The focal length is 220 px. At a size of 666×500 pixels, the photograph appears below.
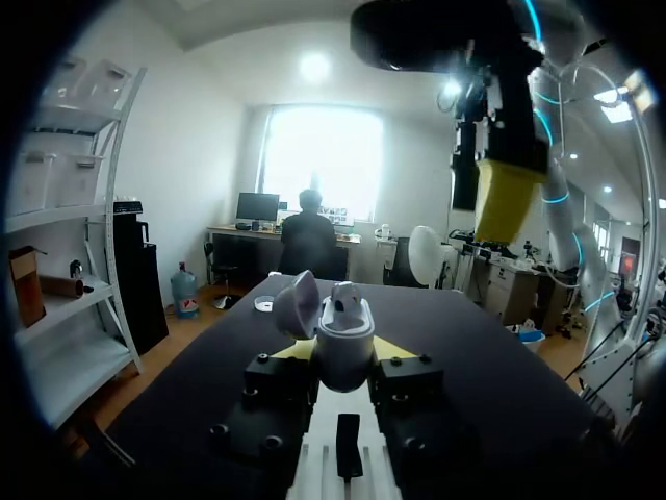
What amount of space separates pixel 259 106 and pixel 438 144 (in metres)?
2.65

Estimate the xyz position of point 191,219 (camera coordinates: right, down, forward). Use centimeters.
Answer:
(-163.7, -38.6, 194.9)

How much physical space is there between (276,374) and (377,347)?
0.05 metres

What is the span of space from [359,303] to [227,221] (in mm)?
3048

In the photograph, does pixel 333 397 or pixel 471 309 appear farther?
pixel 471 309

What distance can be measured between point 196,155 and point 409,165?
261.2 centimetres

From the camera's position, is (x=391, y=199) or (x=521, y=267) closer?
(x=521, y=267)

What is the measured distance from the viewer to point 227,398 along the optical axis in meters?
0.20

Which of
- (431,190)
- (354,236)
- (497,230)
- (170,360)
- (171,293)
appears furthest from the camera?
(431,190)

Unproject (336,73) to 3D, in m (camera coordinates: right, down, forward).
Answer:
(-0.070, -2.025, 1.828)

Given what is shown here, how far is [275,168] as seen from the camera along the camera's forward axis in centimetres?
279.6

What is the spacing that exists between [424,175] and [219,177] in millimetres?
2657

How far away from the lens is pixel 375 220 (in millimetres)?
2818

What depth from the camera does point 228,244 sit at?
8.377 ft

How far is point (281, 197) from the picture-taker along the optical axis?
2.86m

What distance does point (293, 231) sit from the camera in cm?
182.0

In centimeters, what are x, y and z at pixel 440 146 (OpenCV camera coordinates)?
(135.6, -150.4, 255.7)

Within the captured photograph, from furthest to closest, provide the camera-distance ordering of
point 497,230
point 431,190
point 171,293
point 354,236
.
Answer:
point 431,190
point 354,236
point 171,293
point 497,230

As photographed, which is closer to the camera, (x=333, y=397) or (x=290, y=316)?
(x=290, y=316)

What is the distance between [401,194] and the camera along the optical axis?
2.73 metres

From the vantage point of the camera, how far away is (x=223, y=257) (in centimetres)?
253.3

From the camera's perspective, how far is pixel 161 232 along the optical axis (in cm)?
152.5

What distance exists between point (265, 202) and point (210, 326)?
7.952ft
